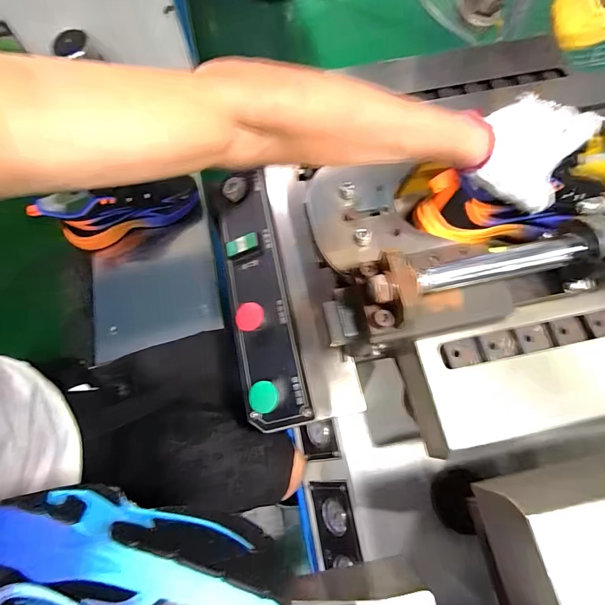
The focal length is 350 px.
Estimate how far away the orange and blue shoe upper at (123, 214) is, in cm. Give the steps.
Edge pixels: (26, 215), (198, 190)
True size ≈ 33.5 cm
Size in the image = √((198 − 26)² + (215 − 190)²) = 174 px
Depth = focal length × true size ÷ size in the image = 350 × 33.5 ÷ 174 = 67.4 cm
